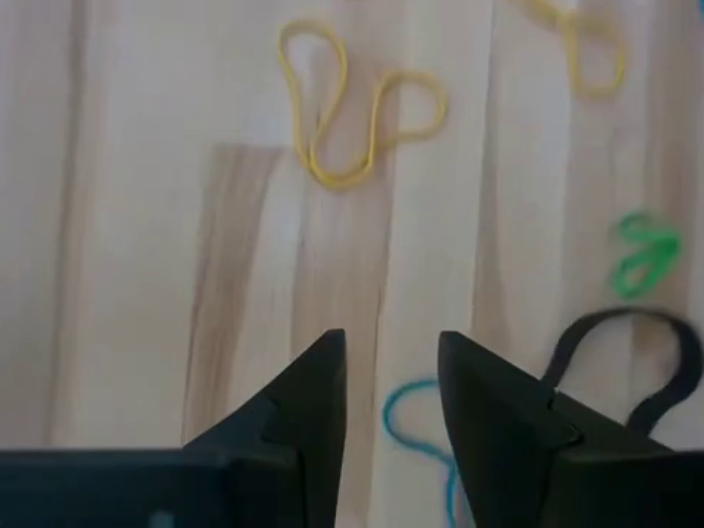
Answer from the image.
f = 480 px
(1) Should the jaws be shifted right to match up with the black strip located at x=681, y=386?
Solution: yes
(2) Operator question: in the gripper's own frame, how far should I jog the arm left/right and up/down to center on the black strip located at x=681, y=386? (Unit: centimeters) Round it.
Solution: right 16, down 9
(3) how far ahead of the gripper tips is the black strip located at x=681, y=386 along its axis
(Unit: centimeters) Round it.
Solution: 12
